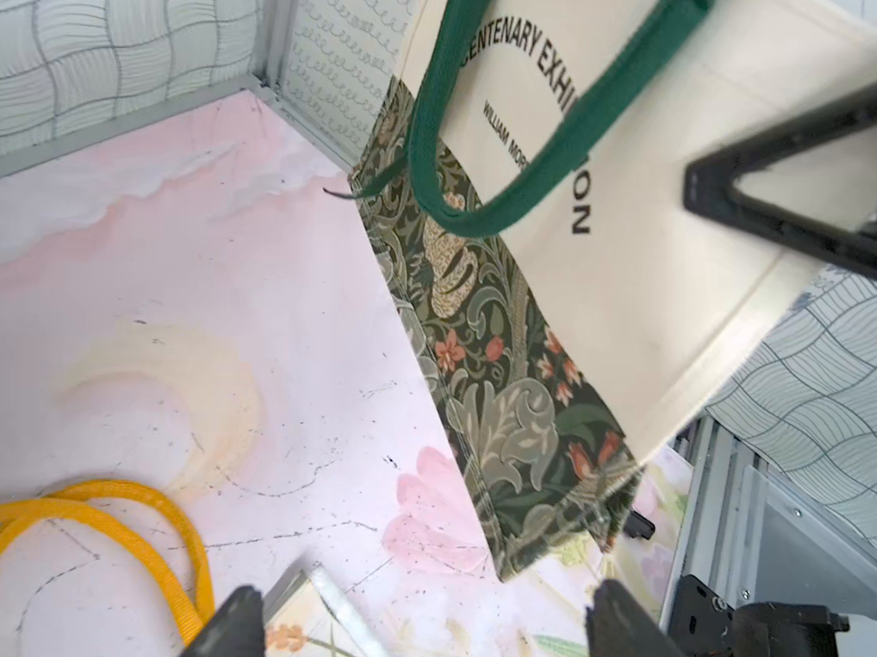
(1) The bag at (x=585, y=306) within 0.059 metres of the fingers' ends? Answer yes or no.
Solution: No.
